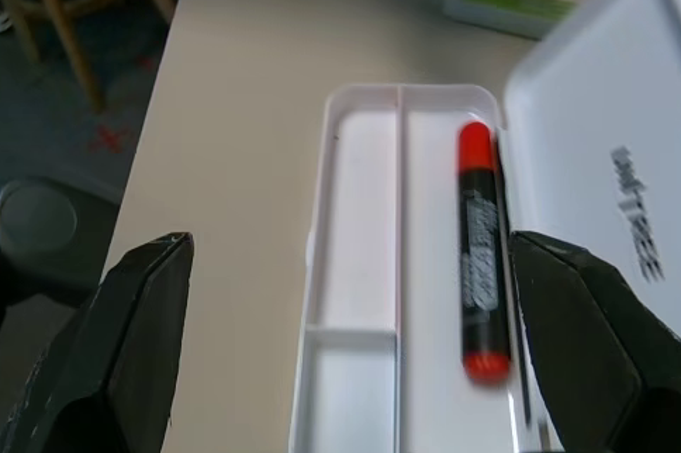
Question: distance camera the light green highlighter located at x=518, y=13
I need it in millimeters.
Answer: 305

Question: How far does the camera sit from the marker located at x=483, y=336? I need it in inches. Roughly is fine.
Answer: 8

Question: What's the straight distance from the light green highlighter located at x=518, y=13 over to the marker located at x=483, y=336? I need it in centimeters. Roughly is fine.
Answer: 19

